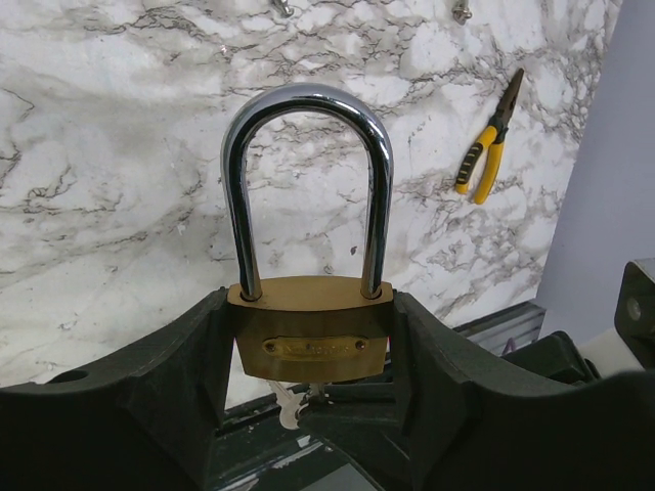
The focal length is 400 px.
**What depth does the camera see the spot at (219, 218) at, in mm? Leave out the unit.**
301

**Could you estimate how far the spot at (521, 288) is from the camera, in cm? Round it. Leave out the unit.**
67

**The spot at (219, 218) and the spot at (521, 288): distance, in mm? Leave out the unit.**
551

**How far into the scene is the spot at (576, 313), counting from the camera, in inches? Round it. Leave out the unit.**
27

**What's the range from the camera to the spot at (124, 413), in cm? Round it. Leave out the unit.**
7

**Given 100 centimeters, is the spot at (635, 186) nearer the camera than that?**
yep

